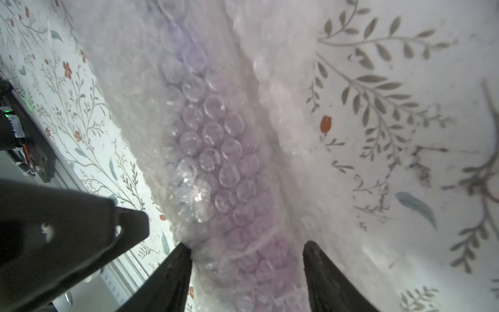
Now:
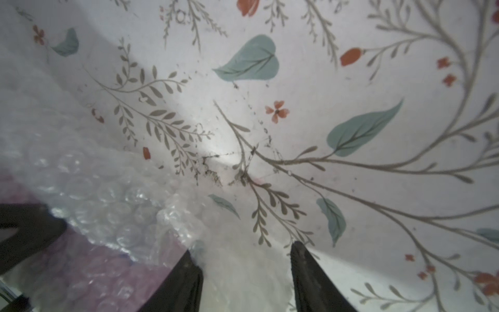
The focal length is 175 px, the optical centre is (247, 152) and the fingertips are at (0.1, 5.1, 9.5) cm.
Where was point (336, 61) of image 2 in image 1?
out of view
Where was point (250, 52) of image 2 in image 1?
out of view
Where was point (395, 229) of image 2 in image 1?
out of view
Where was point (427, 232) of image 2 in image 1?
out of view
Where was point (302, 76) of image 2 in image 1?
out of view
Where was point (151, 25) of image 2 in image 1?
out of view
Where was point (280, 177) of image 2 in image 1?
out of view
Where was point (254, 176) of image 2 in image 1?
[496, 188]
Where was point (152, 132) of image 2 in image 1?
[349, 101]
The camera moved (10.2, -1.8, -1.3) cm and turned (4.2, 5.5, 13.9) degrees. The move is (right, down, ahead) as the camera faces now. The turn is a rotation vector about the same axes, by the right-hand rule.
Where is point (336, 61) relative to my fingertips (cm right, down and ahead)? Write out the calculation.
Match in image 1: out of view, so can't triangulate
Estimated depth: about 7.7 cm
Right of the camera: about 4.0 cm
Down from the camera: about -3.8 cm
From the fingertips = (right, down, depth) - fingertips = (4.0, -3.8, 7.7) - (0.1, 5.1, 9.5) = (3.9, -8.9, -1.8) cm
Would closing now pinch that exact spot? no
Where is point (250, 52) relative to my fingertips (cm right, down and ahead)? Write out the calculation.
Match in image 1: out of view, so can't triangulate
Estimated depth: about 8.7 cm
Right of the camera: about 0.1 cm
Down from the camera: about -4.7 cm
From the fingertips = (right, down, depth) - fingertips = (0.1, -4.7, 8.7) - (0.1, 5.1, 9.5) = (0.0, -9.8, -0.8) cm
Would closing now pinch that exact spot? no
